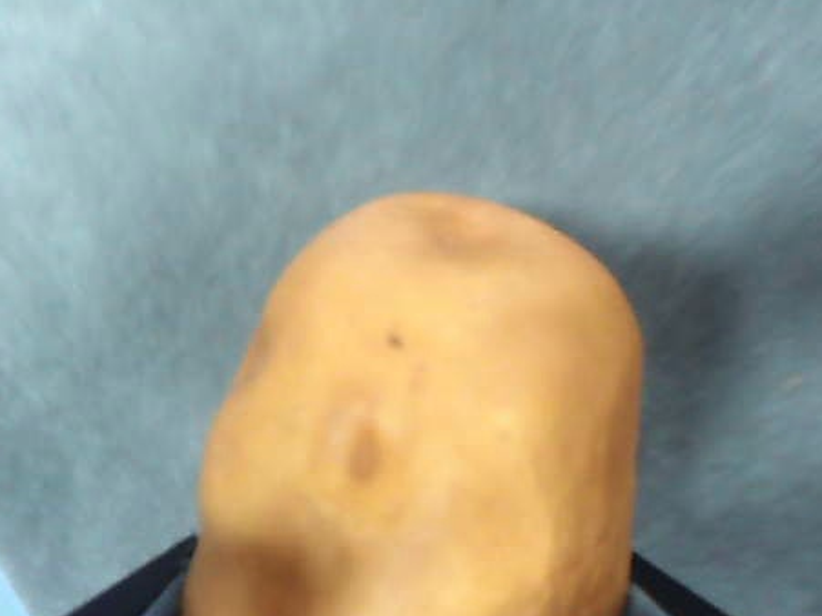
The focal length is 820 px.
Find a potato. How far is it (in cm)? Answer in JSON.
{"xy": [412, 492], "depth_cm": 8.6}
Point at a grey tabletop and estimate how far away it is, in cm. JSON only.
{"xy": [759, 203], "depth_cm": 14.5}
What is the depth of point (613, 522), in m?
0.10
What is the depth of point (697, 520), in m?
0.15
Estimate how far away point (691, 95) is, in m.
0.15
